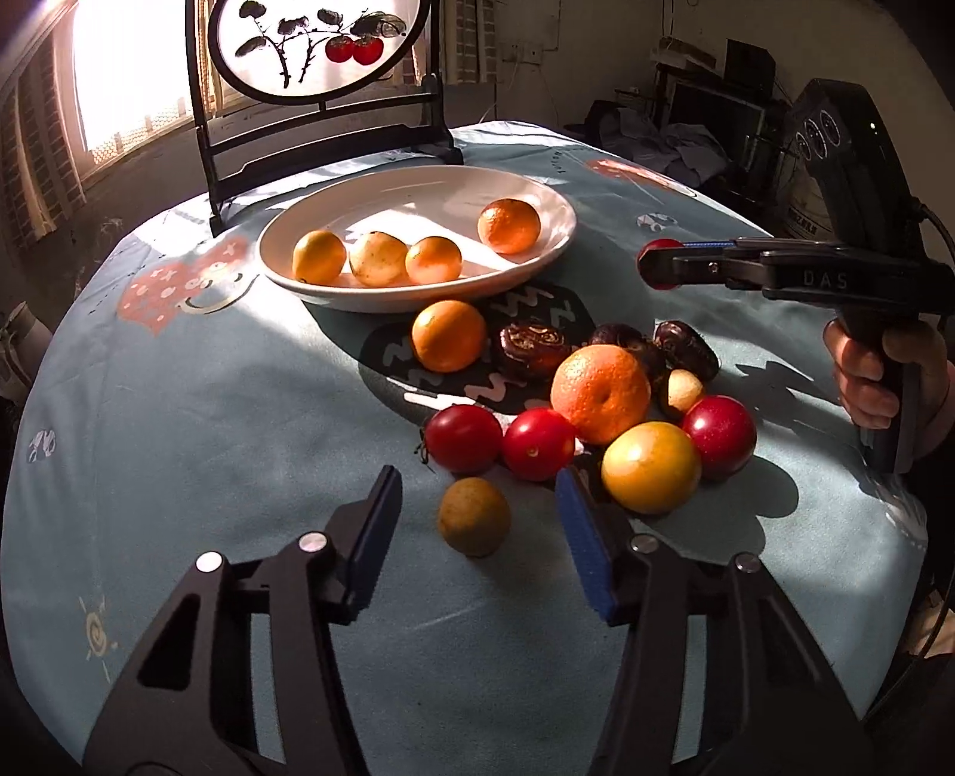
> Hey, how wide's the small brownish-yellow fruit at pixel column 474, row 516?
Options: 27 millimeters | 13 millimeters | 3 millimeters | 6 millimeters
27 millimeters
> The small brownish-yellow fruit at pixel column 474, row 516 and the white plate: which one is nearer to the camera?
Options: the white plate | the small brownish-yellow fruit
the small brownish-yellow fruit
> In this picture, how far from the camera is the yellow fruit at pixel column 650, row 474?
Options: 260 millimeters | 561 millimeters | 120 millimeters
120 millimeters
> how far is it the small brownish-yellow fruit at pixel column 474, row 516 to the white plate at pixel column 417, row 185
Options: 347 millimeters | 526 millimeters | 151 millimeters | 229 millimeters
347 millimeters
